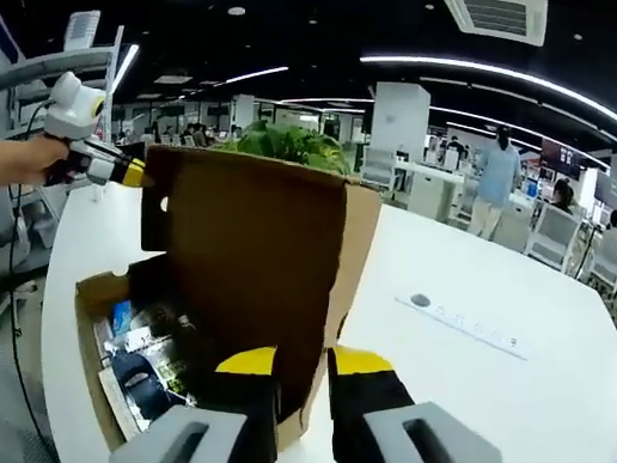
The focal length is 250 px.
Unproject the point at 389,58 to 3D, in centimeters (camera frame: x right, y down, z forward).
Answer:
(134.6, -287.9, 330.4)

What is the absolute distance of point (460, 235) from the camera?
2.605ft

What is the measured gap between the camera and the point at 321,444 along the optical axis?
0.185 meters

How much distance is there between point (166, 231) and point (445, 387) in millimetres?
438

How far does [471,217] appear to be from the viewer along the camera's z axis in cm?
230.0

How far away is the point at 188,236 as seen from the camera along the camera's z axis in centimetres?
27.5

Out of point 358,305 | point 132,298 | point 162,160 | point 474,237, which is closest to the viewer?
point 162,160

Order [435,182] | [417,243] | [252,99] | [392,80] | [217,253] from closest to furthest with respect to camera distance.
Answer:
[217,253] < [417,243] < [435,182] < [392,80] < [252,99]

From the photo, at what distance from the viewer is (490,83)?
311.3 cm

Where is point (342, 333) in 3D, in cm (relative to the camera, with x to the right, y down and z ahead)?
(5.1, 14.9, 34.8)

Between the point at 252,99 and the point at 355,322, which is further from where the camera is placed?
the point at 252,99

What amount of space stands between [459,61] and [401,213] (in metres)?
3.477

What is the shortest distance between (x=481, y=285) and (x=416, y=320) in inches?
9.98

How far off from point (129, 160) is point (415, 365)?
1.535ft

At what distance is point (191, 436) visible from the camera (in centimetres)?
4.4

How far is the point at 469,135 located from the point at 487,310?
6444mm

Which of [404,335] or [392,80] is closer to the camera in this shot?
[404,335]

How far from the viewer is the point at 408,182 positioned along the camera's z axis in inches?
133.36

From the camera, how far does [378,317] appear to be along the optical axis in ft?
1.263

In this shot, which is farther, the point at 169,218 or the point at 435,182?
the point at 435,182

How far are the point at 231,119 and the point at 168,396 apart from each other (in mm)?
6373

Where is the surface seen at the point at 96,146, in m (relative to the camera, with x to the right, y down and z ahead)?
(-0.277, -0.114, 0.229)

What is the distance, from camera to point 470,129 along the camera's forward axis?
196.14 inches
